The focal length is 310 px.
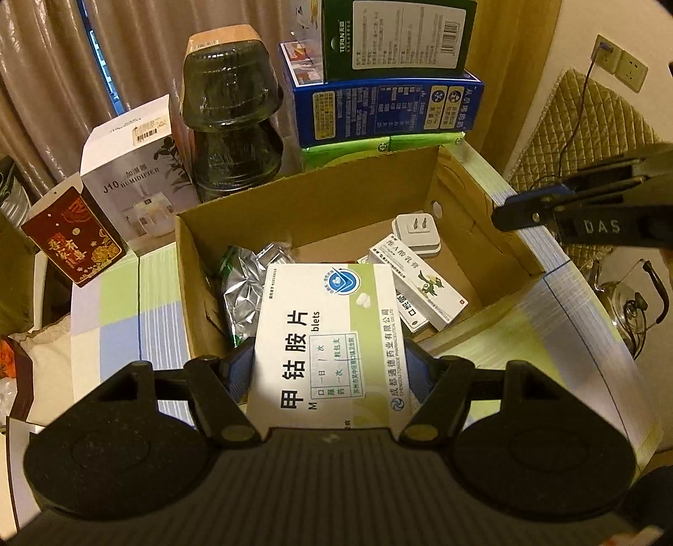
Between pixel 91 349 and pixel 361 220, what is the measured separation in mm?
440

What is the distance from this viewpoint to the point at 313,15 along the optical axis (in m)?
0.291

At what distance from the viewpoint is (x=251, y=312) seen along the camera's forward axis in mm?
339

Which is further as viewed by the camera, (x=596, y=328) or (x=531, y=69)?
(x=531, y=69)

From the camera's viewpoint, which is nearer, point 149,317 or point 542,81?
point 149,317

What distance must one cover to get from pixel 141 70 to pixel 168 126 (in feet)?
3.102

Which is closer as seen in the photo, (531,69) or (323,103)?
(323,103)

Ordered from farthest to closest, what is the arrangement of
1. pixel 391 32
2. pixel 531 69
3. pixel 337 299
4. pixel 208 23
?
pixel 208 23 → pixel 531 69 → pixel 391 32 → pixel 337 299

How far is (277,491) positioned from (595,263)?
100.3 cm

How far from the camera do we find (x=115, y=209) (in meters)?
0.345

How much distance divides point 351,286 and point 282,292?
0.031 metres

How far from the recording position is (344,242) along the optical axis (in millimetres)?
436

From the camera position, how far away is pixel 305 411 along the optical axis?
10.8 centimetres

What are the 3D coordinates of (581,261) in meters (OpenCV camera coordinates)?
(0.741, -0.022, 0.719)

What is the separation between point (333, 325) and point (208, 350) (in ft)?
0.584

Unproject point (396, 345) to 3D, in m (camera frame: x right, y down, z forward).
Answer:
(0.027, 0.031, 0.125)

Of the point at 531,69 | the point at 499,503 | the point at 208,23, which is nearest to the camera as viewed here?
the point at 499,503

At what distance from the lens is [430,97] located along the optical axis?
376mm

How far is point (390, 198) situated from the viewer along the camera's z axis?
0.417m

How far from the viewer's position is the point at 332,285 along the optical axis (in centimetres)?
14.4

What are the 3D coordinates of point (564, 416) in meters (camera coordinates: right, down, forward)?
(0.056, 0.036, 0.054)

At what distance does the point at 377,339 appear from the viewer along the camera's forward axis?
0.416 feet

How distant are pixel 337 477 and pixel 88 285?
53.4cm
